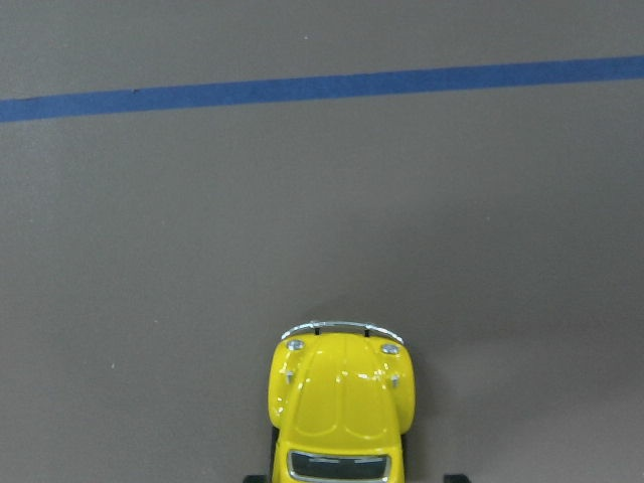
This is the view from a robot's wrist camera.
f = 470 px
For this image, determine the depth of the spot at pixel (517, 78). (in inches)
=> 7.7 inches
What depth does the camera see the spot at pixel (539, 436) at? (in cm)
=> 17.2 centimetres
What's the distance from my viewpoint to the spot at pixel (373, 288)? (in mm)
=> 182 millimetres
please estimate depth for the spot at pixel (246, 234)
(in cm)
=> 18.5 centimetres
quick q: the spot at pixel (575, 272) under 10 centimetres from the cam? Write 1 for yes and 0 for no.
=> 0
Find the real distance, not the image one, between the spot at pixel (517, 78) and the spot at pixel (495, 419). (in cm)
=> 13.7 centimetres
